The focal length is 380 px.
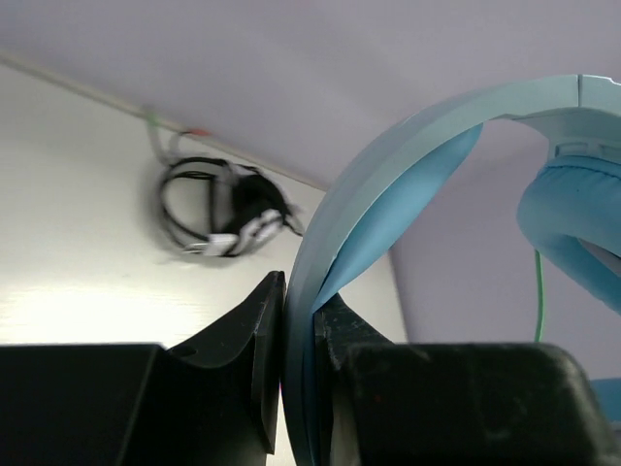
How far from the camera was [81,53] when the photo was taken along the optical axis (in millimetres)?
460

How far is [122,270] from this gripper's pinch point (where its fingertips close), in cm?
38.2

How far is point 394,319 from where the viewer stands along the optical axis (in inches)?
34.59

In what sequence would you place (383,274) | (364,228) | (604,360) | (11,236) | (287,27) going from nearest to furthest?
(364,228) < (11,236) < (287,27) < (604,360) < (383,274)

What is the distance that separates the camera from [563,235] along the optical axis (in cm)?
14.9

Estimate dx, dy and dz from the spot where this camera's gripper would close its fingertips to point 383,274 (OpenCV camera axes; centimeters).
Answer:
(17.5, 7.0, 76.5)

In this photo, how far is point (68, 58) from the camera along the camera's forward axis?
0.464 metres

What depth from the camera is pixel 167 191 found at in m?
0.539

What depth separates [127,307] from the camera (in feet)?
1.467

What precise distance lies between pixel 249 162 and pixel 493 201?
0.537m

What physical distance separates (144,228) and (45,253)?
118 millimetres

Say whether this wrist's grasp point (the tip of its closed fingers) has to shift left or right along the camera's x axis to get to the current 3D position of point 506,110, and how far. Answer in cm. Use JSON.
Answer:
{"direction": "right", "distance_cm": 6.0}

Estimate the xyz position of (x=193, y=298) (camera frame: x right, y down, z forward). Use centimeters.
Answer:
(-16.3, 8.2, 51.6)

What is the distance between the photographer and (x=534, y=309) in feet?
2.442

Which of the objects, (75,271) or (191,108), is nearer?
(75,271)

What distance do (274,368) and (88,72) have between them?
1.752 feet

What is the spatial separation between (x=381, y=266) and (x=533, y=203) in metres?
0.775

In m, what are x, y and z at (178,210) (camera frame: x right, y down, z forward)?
(-0.194, -0.041, 0.543)

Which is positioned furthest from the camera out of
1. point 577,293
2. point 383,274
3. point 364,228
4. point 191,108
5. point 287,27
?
point 383,274

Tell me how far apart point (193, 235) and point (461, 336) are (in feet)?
2.063

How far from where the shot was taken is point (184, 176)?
567mm

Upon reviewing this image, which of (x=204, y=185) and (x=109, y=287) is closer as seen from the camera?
(x=109, y=287)

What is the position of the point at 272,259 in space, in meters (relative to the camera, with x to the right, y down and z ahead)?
(-0.070, 0.036, 0.652)

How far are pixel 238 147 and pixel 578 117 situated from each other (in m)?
0.614

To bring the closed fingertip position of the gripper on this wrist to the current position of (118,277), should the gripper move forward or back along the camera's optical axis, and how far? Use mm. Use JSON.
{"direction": "forward", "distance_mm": 302}

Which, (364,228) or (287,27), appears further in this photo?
(287,27)

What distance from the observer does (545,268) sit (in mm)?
744
